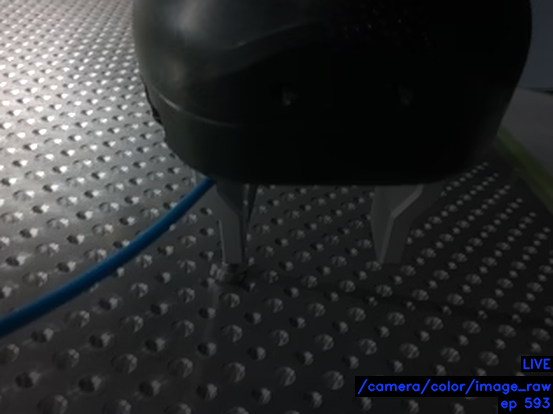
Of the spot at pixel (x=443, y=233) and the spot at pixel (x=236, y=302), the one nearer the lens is the spot at pixel (x=236, y=302).
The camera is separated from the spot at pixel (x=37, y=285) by 21 centimeters.
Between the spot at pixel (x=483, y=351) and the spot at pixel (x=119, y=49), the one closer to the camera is the spot at pixel (x=483, y=351).
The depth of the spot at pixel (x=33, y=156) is 29 centimeters.
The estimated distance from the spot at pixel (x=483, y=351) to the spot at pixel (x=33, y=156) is 25 centimeters.
